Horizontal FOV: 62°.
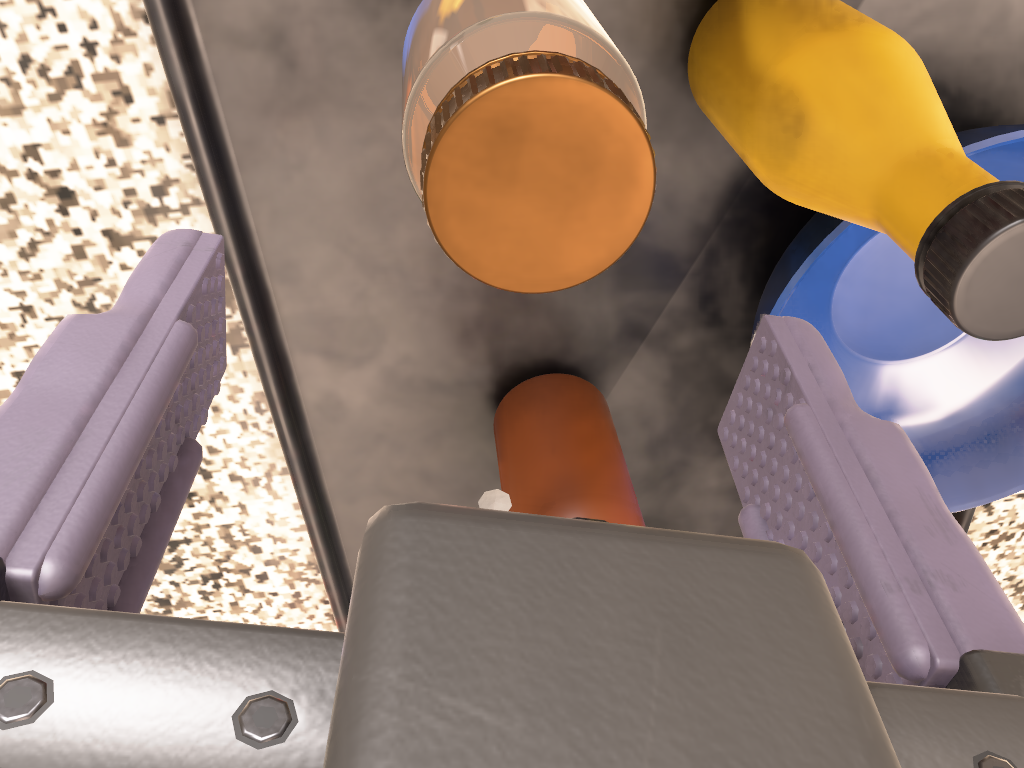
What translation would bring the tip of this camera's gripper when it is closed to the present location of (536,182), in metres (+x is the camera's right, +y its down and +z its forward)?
(0.010, -0.041, 0.050)

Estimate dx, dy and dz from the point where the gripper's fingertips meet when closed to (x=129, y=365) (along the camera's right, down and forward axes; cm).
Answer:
(-4.6, 0.6, -4.6)

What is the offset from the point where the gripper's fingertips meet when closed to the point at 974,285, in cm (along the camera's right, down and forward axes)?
(9.5, -1.1, 1.1)

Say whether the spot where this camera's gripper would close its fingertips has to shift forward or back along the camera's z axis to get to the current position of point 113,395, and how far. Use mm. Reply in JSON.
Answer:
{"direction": "back", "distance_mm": 51}

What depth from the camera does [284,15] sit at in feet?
0.925

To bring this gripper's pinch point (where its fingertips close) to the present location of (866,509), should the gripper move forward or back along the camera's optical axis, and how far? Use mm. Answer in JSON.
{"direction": "back", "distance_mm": 43}

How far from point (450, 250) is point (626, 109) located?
0.054 metres

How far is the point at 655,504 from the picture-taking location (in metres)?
0.434

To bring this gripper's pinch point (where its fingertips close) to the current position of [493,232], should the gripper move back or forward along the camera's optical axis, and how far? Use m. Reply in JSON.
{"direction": "forward", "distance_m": 0.057}

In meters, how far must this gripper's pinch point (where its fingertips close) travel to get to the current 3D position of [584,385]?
0.210

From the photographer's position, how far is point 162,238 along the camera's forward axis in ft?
0.455

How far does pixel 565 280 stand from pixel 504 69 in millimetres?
55

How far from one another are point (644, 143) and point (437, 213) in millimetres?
53

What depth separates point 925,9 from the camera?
301 millimetres

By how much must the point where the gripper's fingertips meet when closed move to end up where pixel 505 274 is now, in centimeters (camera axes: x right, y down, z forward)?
(0.2, -2.0, 6.4)

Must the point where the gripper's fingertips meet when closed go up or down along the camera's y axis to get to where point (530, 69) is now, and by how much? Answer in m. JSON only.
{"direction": "up", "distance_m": 0.064}

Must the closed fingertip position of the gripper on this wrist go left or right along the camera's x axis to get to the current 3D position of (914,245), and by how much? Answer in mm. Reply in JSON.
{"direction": "right", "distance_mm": 92}

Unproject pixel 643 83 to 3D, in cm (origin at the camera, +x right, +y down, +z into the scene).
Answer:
(4.7, -10.8, 30.7)

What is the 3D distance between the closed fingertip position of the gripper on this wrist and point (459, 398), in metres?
0.226

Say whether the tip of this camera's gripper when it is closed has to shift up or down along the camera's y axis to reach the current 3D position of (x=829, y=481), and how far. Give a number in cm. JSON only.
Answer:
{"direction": "down", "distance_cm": 2.2}
